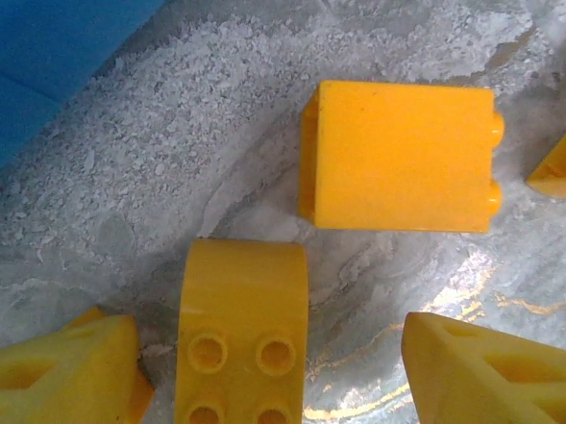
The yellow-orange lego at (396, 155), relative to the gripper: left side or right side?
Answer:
right
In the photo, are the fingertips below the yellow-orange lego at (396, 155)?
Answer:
Yes.
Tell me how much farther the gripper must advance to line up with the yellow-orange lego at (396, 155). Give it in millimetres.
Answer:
Looks like 7 millimetres.
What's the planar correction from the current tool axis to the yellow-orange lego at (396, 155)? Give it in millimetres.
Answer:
The gripper should go 27 millimetres right and 45 millimetres up.
